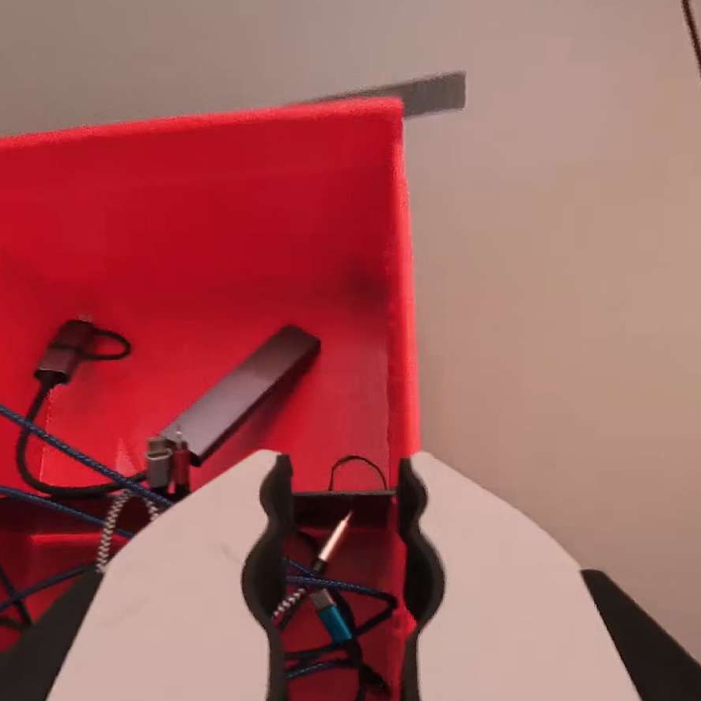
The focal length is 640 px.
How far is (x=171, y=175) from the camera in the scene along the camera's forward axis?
0.292 meters

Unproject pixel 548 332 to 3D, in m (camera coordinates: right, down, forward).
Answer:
(0.099, -0.004, 0.329)

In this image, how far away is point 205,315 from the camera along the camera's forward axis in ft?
1.174

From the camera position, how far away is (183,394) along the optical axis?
1.108 ft

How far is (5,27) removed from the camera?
474mm

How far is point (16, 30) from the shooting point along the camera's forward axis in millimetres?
471

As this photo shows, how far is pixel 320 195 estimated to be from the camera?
0.986ft

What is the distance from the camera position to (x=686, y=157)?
361mm

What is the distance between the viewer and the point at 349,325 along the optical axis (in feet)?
1.127

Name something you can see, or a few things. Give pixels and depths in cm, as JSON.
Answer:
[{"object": "grey table", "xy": [581, 312], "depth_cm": 33.2}, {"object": "black adapter", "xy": [66, 353], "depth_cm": 32.6}, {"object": "dark grey hub", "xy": [244, 395], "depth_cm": 29.5}, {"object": "red bin", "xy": [169, 229], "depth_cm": 31.8}, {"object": "teal-tipped plug", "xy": [335, 619], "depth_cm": 22.7}]
